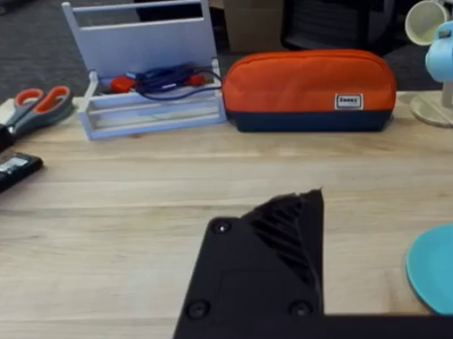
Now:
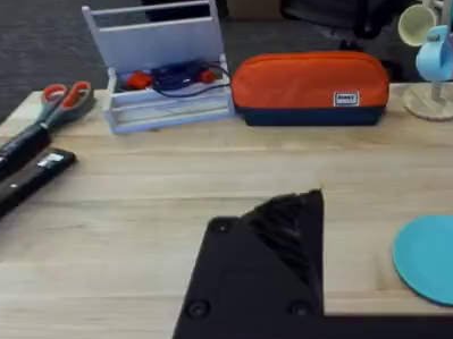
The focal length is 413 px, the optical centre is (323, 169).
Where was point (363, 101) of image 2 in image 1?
[368, 104]
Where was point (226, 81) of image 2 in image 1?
[217, 84]
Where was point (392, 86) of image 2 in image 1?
[398, 93]
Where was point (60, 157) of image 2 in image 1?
[24, 161]
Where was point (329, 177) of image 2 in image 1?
[330, 184]
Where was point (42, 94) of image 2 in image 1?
[15, 100]
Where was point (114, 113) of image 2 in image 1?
[91, 117]
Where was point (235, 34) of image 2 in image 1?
hidden
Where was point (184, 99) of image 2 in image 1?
[169, 102]
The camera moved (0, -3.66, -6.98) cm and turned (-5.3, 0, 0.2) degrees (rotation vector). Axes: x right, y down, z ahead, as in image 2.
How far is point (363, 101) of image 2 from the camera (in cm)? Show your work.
Same point in image 1: (368, 104)
Lens distortion: small
Corrected for the turn = (368, 104) rotated by (5.3, 0, -0.2) degrees = (369, 64)
Shift in y = 64 - 101 = -37 px
Pixels from centre = 64 - 169 = -105 px
Depth = (focal length · move down - pixels from centre · move ahead) / shift = (413 · (-3.66) - (-105) · (-6.98)) / (-37) = (-1511.58 - 732.9) / (-37) = -2244.48 / (-37) = 60.7 cm
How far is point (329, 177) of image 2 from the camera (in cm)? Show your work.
Same point in image 1: (330, 184)
Lens distortion: small
Corrected for the turn = (330, 184) rotated by (5.3, 0, -0.2) degrees = (330, 146)
Shift in y = 146 - 177 = -31 px
Pixels from centre = 146 - 169 = -23 px
Depth = (focal length · move down - pixels from centre · move ahead) / shift = (413 · (-3.66) - (-23) · (-6.98)) / (-31) = (-1511.58 - 160.54) / (-31) = -1672.12 / (-31) = 53.9 cm
